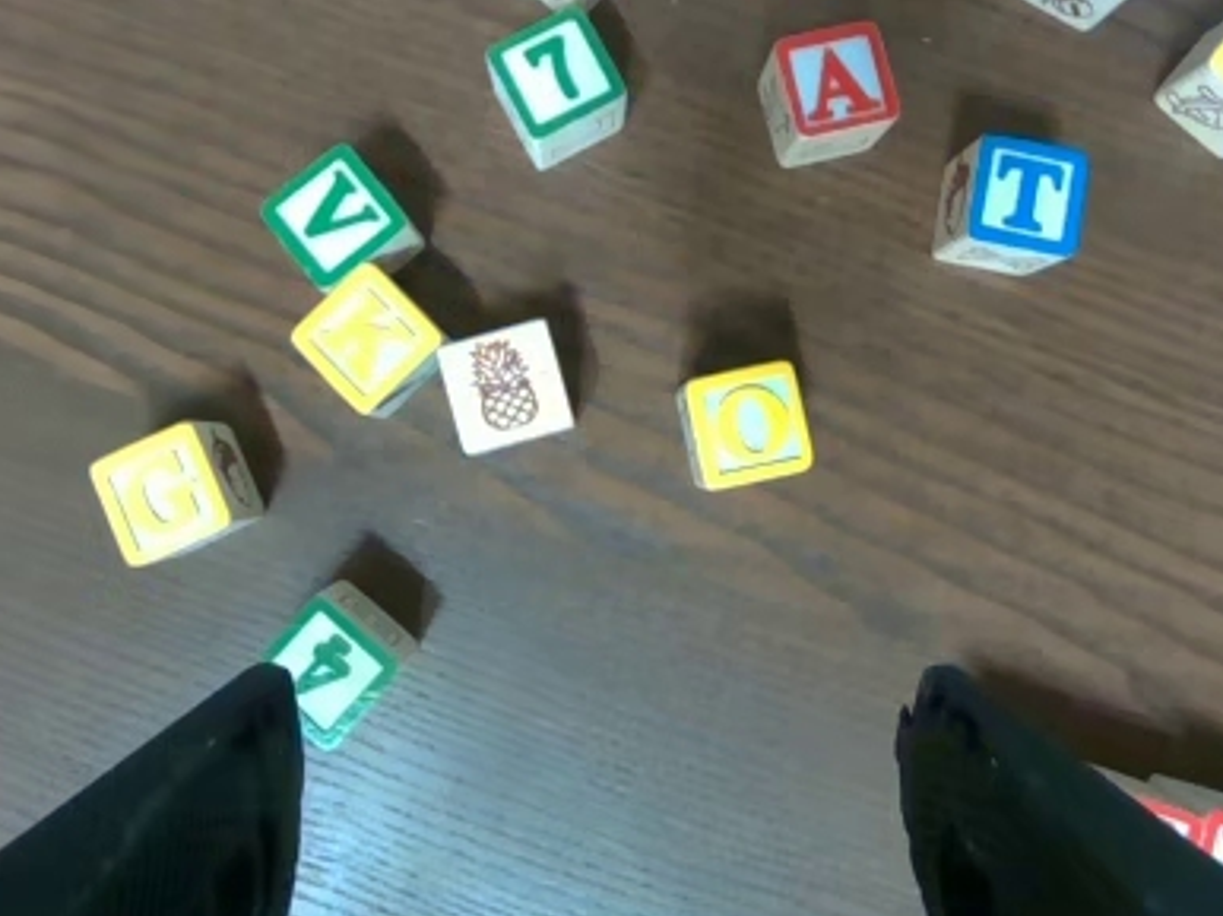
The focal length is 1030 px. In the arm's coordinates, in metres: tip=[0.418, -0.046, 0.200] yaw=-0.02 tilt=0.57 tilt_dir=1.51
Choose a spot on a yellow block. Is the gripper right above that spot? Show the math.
Yellow block: pixel (365, 340)
Spot straight below the gripper: (568, 560)
Error right in the picture ≈ -0.054 m
Error up in the picture ≈ 0.059 m
Picture right, in the arm's axes = (cos(yaw), sin(yaw)) = (cos(-0.02), sin(-0.02)) = (1.000, -0.020)
Picture up, in the arm's axes = (-sin(yaw), cos(yaw)) = (0.020, 1.000)
Move = error right × picture right + error up × picture up = -0.054 × (1.000, -0.020) + 0.059 × (0.020, 1.000) = (-0.053, 0.060) m
Goal = tip + move = (0.418, -0.046) + (-0.053, 0.060) = (0.365, 0.014) m
Length of the move = √((-0.053)² + 0.060²) = 0.080 m
Lined up (within 0.02 m)? 0.080 ≥ 0.02, so no
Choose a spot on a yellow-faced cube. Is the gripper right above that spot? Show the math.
Yellow-faced cube: pixel (175, 483)
Spot straight below the gripper: (568, 560)
Error right in the picture ≈ -0.103 m
Error up in the picture ≈ 0.021 m
Picture right, in the arm's axes = (cos(yaw), sin(yaw)) = (cos(-0.02), sin(-0.02)) = (1.000, -0.020)
Picture up, in the arm's axes = (-sin(yaw), cos(yaw)) = (0.020, 1.000)
Move = error right × picture right + error up × picture up = -0.103 × (1.000, -0.020) + 0.021 × (0.020, 1.000) = (-0.103, 0.023) m
Goal = tip + move = (0.418, -0.046) + (-0.103, 0.023) = (0.315, -0.023) m
Length of the move = √((-0.103)² + 0.023²) = 0.106 m
Lined up (within 0.02 m)? 0.106 ≥ 0.02, so no
